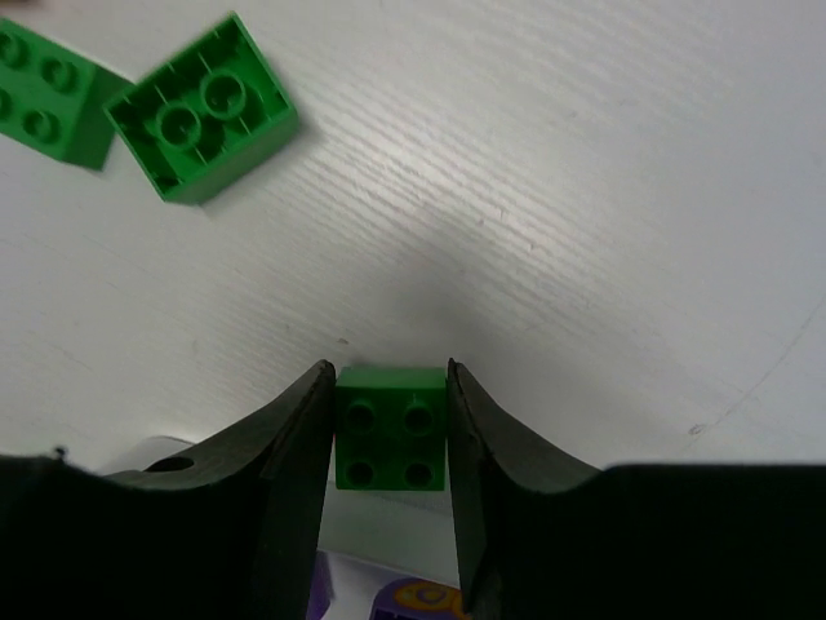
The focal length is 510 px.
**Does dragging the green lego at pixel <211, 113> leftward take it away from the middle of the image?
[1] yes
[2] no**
1

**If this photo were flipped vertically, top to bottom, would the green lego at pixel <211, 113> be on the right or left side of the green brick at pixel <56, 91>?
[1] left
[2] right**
2

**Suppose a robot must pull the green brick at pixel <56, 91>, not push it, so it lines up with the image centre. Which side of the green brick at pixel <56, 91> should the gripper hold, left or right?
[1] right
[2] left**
1

